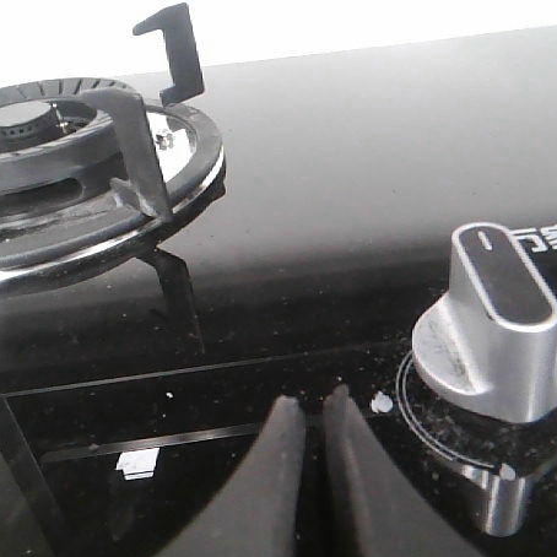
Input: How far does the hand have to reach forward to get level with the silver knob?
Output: The approach-axis offset between the TCP and the silver knob is 2.9 cm.
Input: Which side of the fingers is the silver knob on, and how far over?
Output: Compared with the fingertips, the silver knob sits off to the side by 4.5 cm to the right.
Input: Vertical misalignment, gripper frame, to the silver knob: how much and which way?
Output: The up/down offset of the silver knob from the tool axis, in the end effector's frame, is 0.3 cm up.
